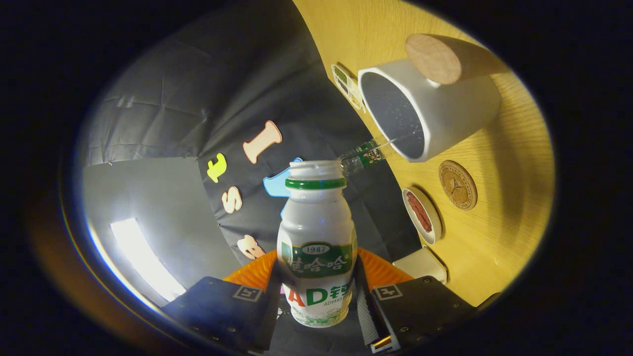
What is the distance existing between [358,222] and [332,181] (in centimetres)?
70.6

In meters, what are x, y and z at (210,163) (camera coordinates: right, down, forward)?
(-0.901, -0.190, 1.084)

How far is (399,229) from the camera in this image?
0.681m

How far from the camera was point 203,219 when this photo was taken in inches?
44.67

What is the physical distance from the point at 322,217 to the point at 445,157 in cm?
19.0

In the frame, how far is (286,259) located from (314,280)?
0.025m

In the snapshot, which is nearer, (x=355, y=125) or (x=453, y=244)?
(x=453, y=244)

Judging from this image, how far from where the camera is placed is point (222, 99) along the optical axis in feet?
2.471

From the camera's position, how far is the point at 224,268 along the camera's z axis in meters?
1.066

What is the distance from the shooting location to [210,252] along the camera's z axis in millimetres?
1112

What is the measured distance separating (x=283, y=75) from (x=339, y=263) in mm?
1015

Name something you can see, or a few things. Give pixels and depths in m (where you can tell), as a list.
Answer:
- wooden table [494, 237]
- round coaster [458, 185]: 0.159 m
- small white bottle [316, 242]: 0.088 m
- white cup [445, 118]

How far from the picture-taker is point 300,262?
0.088 m

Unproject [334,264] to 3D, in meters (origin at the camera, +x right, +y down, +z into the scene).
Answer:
(0.008, 0.057, 0.090)

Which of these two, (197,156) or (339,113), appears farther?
(197,156)

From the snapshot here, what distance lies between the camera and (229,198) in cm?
103.9

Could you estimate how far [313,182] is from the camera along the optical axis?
0.092 metres

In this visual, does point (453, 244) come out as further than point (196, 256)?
No
